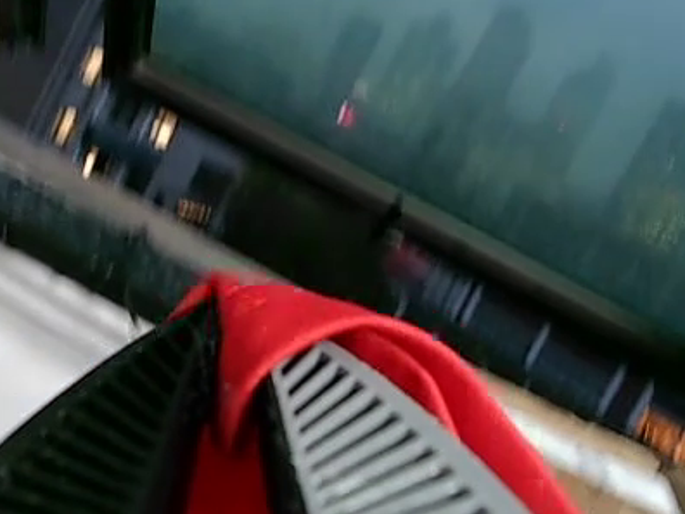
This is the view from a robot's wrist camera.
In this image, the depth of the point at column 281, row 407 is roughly 4.1 inches.
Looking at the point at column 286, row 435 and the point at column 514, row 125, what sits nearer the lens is the point at column 286, row 435.
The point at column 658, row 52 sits 27.5 inches from the camera.
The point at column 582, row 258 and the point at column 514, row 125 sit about 6.4 inches from each other.
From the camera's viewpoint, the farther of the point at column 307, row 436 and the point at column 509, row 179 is the point at column 509, row 179.
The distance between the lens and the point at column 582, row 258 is 33.9 inches.
